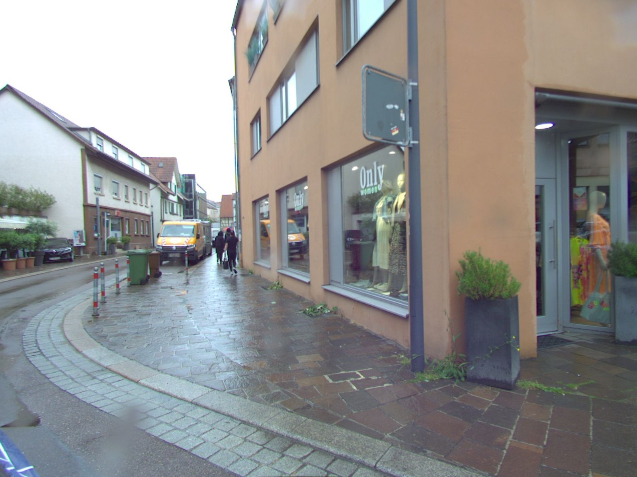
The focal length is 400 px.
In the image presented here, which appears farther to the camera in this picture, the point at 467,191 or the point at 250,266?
the point at 250,266

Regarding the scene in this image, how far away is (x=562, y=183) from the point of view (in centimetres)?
544

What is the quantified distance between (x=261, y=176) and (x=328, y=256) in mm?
6180

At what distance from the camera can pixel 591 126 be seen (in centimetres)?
523

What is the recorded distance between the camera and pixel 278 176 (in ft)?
35.5

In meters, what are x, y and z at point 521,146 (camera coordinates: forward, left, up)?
(4.31, -2.17, 0.96)

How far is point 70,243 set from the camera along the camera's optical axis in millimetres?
25937

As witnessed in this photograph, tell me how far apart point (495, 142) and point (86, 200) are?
28.3 meters

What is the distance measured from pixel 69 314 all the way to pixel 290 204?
5.64 m

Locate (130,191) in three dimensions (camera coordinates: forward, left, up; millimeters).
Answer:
(35518, 17023, 4138)

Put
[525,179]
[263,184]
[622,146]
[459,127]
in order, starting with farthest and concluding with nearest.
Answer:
1. [263,184]
2. [622,146]
3. [525,179]
4. [459,127]

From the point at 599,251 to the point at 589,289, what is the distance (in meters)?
0.54

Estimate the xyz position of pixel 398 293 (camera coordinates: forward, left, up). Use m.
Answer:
(5.71, -1.14, -0.76)

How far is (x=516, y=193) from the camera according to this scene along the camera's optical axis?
4.29 metres

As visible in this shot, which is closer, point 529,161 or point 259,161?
point 529,161

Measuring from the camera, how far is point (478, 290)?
3.74m

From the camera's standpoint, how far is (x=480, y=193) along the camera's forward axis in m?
4.16

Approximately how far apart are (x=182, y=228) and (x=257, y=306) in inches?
335

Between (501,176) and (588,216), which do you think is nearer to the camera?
(501,176)

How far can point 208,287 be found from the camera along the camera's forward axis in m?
11.6

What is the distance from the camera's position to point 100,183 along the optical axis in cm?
2906

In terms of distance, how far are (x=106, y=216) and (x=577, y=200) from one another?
29441 mm

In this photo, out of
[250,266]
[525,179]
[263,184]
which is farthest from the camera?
[250,266]
